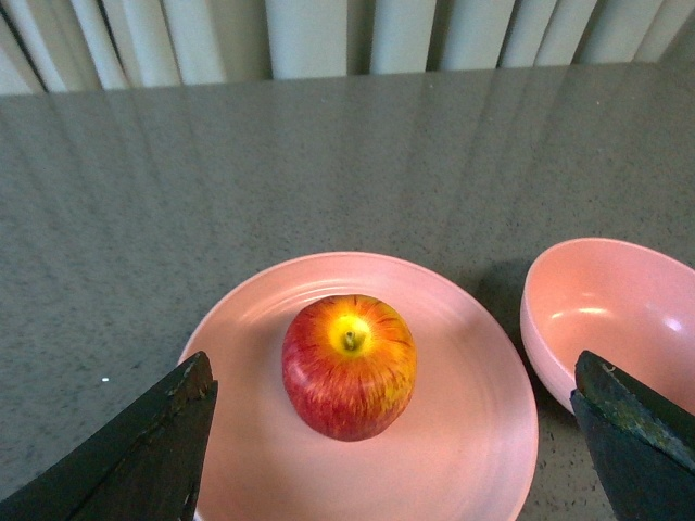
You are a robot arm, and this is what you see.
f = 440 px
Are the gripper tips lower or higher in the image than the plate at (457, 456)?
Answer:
higher
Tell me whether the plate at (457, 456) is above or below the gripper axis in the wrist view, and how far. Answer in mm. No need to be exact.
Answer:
down 137 mm
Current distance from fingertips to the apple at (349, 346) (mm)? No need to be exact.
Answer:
about 107 mm
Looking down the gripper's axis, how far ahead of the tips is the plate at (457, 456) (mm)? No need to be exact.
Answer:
about 74 mm
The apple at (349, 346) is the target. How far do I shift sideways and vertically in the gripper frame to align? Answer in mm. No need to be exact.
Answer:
left 8 mm / down 67 mm
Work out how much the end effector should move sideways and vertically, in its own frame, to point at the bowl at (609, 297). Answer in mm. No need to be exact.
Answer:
right 176 mm / down 101 mm
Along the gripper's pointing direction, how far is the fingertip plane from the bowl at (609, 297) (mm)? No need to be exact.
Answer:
about 173 mm
